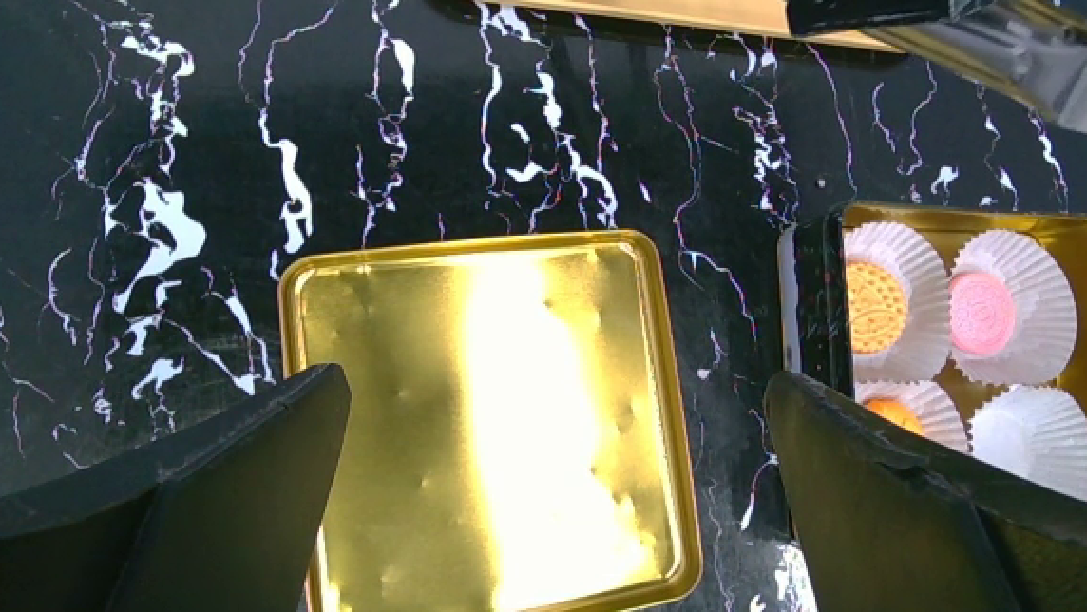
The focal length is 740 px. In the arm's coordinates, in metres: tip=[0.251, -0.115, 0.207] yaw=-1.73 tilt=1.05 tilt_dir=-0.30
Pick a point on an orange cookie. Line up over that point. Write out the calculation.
Orange cookie: at (875, 293)
Where the gripper would land: (457, 406)
Offset right in the image ≈ 0.210 m
Offset up in the image ≈ 0.062 m
Image right, in the arm's axes = (cos(yaw), sin(yaw)) = (cos(-1.73), sin(-1.73)) = (-0.159, -0.987)
Image up, in the arm's axes = (-sin(yaw), cos(yaw)) = (0.987, -0.159)
Move = offset right × image right + offset up × image up = 0.210 × (-0.159, -0.987) + 0.062 × (0.987, -0.159) = (0.028, -0.217) m
Goal = tip + move = (0.251, -0.115) + (0.028, -0.217) = (0.279, -0.332) m
Length of the move = √(0.028² + (-0.217)²) = 0.219 m
Lined up to begin with (within 0.02 m)? 0.219 ≥ 0.02, so no
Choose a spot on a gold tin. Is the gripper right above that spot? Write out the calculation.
Gold tin: at (515, 493)
Where the gripper would land: (457, 406)
Offset right in the image ≈ 0.028 m
Offset up in the image ≈ -0.038 m
Image right, in the arm's axes = (cos(yaw), sin(yaw)) = (cos(-1.73), sin(-1.73)) = (-0.159, -0.987)
Image up, in the arm's axes = (-sin(yaw), cos(yaw)) = (0.987, -0.159)
Move = offset right × image right + offset up × image up = 0.028 × (-0.159, -0.987) + (-0.038) × (0.987, -0.159) = (-0.042, -0.022) m
Goal = tip + move = (0.251, -0.115) + (-0.042, -0.022) = (0.209, -0.137) m
Length of the move = √((-0.042)² + (-0.022)²) = 0.047 m
Lined up (within 0.02 m)? 0.047 ≥ 0.02, so no
